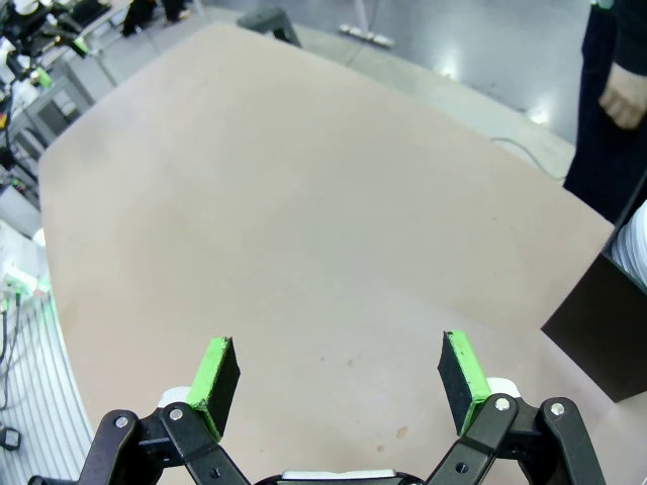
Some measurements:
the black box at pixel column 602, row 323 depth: 211 mm
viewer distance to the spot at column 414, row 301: 341 mm
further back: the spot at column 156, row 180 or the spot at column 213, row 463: The spot at column 156, row 180
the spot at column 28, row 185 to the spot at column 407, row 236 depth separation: 1402 mm
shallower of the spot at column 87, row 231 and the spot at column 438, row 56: The spot at column 87, row 231
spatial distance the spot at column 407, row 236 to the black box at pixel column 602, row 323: 215 mm
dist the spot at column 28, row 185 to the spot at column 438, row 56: 2689 mm
